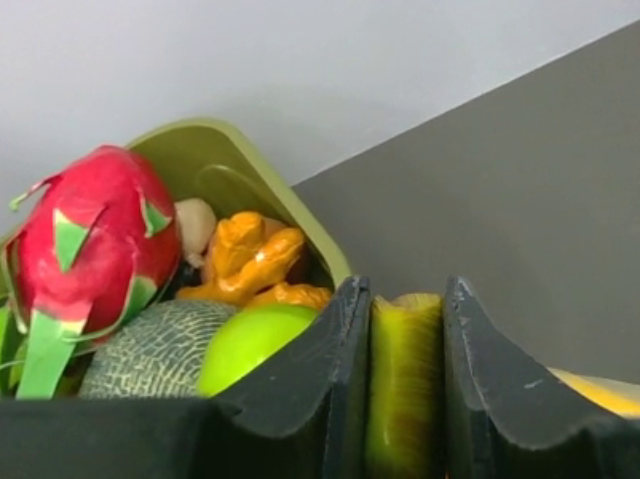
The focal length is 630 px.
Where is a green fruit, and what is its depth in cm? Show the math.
Position in the image: (257, 331)
Edges: (200, 375), (294, 304)
Span in pixels = √((294 − 200)² + (375 − 304)²) = 118 px
Actual span ≈ 5.8 cm
Distance = focal length × actual span / span in pixels = 630 × 5.8 / 118 = 31.0 cm
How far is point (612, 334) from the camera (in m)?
0.414
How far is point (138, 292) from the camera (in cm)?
36.8
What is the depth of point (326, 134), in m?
0.577
